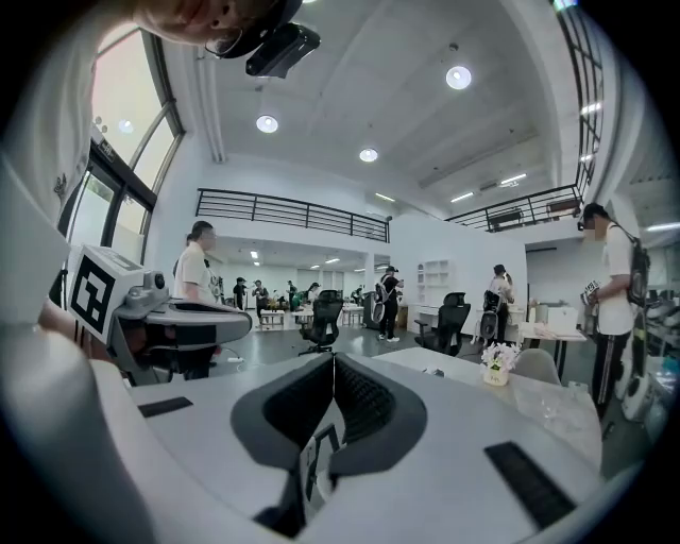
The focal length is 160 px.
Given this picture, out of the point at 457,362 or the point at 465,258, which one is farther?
the point at 465,258

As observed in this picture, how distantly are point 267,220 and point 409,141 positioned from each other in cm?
524.1

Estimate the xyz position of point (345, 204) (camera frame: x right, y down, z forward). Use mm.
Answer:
(355, -2415, 5273)

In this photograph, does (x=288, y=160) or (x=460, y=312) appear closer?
(x=460, y=312)

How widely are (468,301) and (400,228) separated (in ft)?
10.104

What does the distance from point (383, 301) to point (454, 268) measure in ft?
6.680

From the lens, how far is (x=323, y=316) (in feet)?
7.557

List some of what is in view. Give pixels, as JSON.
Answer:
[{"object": "white table", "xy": [446, 367]}, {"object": "small flower pot", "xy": [494, 373]}]

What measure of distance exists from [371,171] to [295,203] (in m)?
3.406

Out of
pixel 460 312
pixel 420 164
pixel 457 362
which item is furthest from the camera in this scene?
pixel 420 164

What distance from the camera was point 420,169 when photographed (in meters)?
5.406

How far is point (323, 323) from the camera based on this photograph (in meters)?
2.321

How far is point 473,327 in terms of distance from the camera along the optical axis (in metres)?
2.934

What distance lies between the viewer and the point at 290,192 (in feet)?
14.550

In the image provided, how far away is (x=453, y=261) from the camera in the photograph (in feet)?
11.371

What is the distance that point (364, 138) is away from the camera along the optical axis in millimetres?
4252

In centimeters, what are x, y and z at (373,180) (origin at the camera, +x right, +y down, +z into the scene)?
(148.8, -370.5, 568.3)

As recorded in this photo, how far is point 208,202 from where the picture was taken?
131.98 inches
